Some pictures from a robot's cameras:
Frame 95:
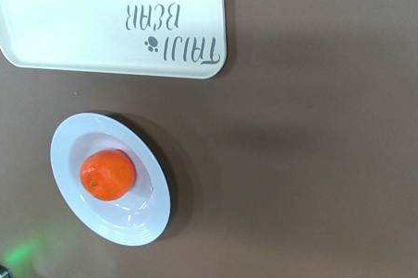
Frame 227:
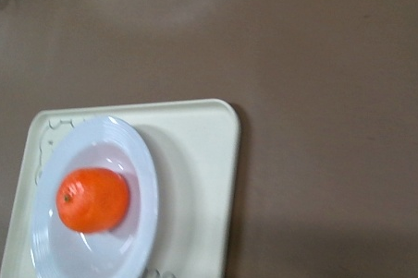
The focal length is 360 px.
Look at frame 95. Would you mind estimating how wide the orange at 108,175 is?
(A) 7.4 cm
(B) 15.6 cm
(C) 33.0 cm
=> A
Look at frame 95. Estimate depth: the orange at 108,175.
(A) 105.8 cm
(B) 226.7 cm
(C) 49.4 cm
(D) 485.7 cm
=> C
